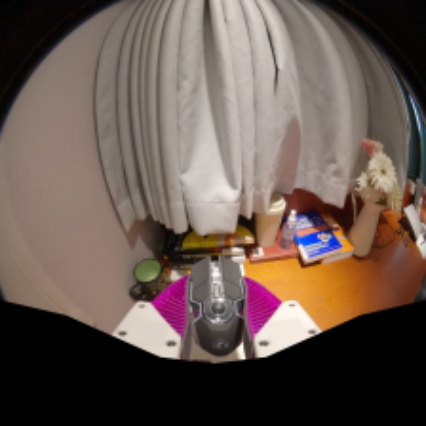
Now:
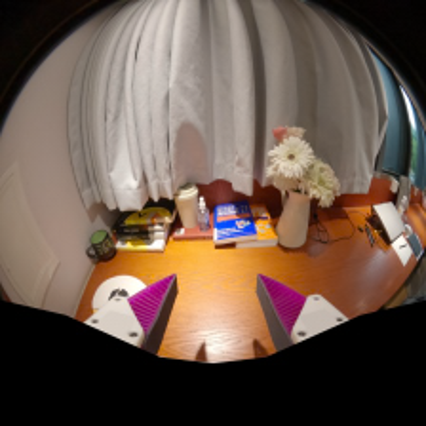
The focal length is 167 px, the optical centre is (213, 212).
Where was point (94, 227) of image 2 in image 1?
[136, 255]
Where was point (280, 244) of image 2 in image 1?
[354, 254]
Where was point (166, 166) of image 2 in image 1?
[271, 171]
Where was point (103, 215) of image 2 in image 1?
[145, 237]
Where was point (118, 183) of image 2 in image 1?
[200, 192]
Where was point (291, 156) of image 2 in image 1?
[383, 171]
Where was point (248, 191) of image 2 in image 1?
[341, 202]
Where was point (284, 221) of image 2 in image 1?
[358, 231]
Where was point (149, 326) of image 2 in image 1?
on the gripper
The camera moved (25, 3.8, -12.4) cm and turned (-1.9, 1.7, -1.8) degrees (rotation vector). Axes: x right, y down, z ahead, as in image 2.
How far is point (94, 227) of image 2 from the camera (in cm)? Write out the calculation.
Match in image 1: (136, 255)
Lens distortion: too large to triangulate
Depth by eye ≈ 54.7 cm
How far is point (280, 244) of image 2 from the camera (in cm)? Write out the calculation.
Match in image 1: (354, 254)
Lens distortion: too large to triangulate
Depth by eye ≈ 56.9 cm
